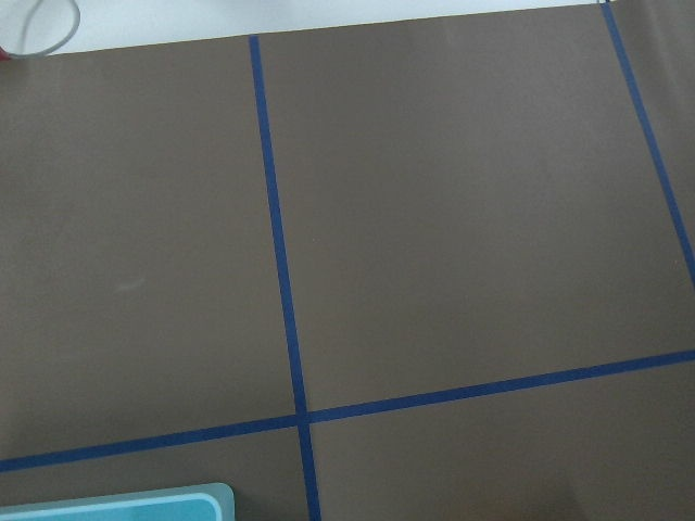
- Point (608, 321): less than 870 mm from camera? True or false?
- True
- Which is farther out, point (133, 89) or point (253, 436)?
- Point (133, 89)
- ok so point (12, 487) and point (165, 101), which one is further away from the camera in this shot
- Point (165, 101)
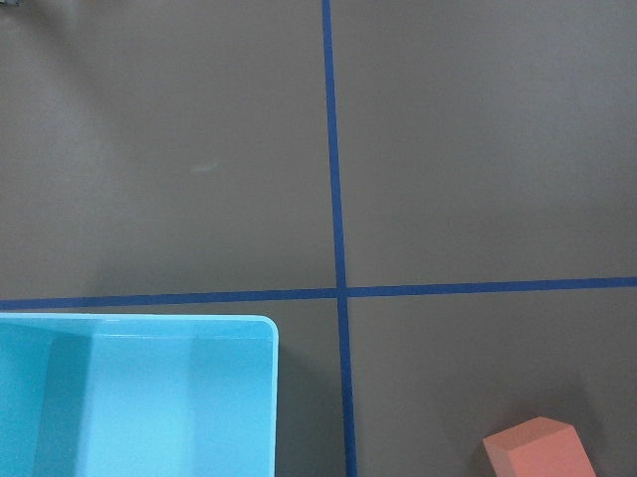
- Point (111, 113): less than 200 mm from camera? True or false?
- False
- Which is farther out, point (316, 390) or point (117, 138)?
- Point (117, 138)
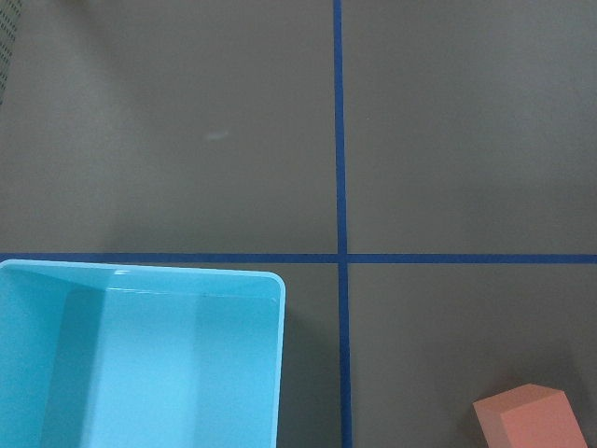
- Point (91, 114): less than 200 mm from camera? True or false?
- False
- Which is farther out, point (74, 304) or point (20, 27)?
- Point (20, 27)
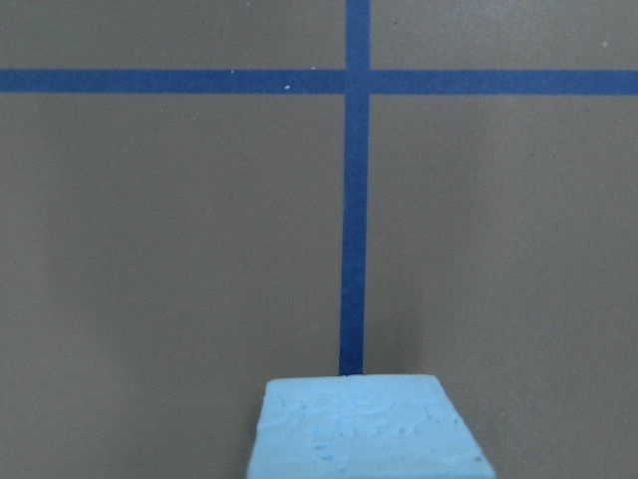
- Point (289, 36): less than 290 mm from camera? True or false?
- True
